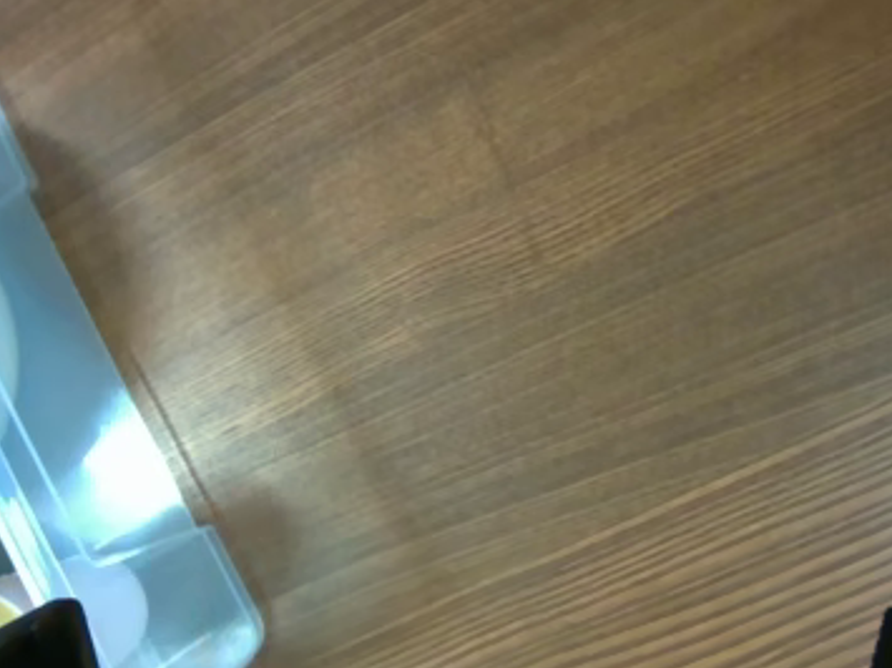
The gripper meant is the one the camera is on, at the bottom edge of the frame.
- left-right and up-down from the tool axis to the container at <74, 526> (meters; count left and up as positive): (+0.18, -0.13)
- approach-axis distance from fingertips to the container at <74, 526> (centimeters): 19
